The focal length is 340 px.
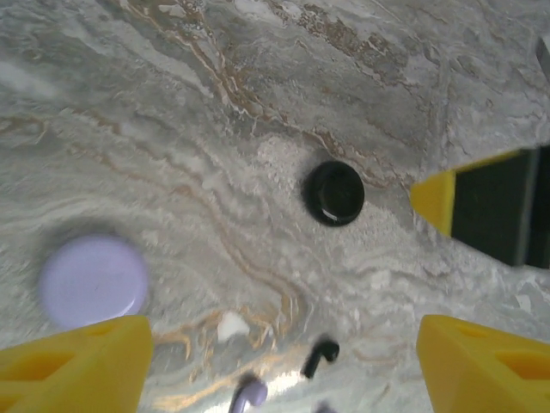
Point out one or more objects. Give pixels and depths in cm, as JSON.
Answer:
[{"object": "black earbud", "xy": [327, 349], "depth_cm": 24.3}, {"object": "purple earbud", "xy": [250, 395], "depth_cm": 21.2}]

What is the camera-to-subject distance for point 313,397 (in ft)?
0.789

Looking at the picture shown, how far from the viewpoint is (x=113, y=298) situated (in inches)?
6.53

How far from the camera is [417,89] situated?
32.4 centimetres

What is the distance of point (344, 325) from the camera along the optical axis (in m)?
0.259

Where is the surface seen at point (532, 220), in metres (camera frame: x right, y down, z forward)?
(0.124, 0.007, 0.163)

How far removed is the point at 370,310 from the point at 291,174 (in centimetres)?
12.9

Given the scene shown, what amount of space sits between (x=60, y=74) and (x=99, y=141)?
4.0cm

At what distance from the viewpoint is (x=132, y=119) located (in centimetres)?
19.6

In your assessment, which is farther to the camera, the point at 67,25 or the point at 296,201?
the point at 296,201

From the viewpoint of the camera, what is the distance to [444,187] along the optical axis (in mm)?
180

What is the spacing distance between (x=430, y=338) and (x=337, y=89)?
0.230 m

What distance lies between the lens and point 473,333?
7.7cm

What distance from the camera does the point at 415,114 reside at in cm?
32.0

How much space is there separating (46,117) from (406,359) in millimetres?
313

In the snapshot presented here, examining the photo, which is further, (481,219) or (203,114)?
(203,114)

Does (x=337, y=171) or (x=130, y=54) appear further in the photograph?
(x=337, y=171)

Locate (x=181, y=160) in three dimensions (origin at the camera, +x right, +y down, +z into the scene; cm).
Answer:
(-6.0, -2.9, 20.8)
